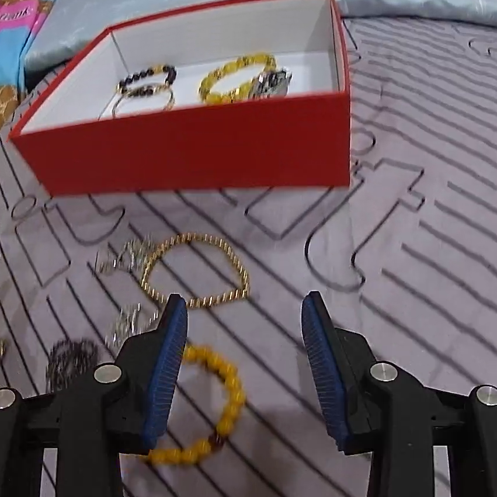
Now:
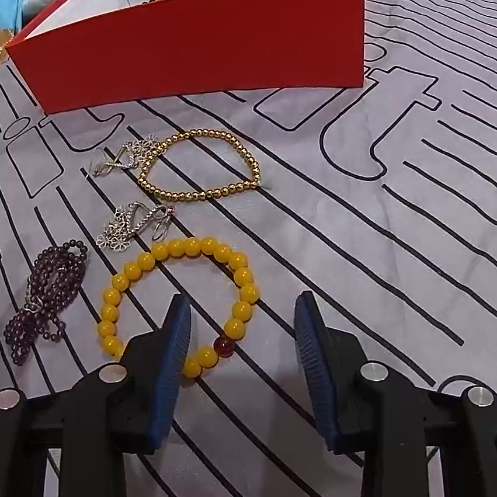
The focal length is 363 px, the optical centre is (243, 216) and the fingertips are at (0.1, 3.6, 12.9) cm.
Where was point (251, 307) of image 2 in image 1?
[239, 408]
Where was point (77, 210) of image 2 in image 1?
[85, 306]
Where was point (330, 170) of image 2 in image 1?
[313, 281]
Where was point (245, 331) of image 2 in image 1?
[234, 428]
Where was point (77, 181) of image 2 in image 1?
[84, 276]
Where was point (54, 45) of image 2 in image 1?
[55, 142]
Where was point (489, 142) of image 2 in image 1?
[467, 241]
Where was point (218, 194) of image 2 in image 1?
[211, 303]
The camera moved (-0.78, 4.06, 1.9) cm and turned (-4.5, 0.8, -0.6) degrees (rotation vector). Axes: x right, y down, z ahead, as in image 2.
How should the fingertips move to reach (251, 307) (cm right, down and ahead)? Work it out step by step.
Same point in image 1: (239, 408)
Lens distortion: too large to triangulate
Depth by eye ≈ 13.3 cm
Right of the camera = (x - centre x) * depth / focal length = (251 - 243) * 13.3 / 363 = 0.3 cm
Down from the camera = (y - centre y) * depth / focal length = (307 - 216) * 13.3 / 363 = 3.3 cm
Offset = (right, down, depth) - fingertips = (0.3, 3.3, 13.3) - (0.1, 3.6, 12.9) = (0.2, -0.3, 0.4) cm
Would the fingertips close on that exact spot? yes
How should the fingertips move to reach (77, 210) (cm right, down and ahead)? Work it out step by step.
Same point in image 1: (85, 306)
Lens distortion: too large to triangulate
Depth by eye ≈ 18.2 cm
Right of the camera ≈ -9.0 cm
Down from the camera ≈ -0.3 cm
Offset = (right, down, depth) - fingertips = (-9.0, -0.3, 18.2) - (0.1, 3.6, 12.9) = (-9.1, -3.9, 5.3) cm
Would the fingertips close on that exact spot? no
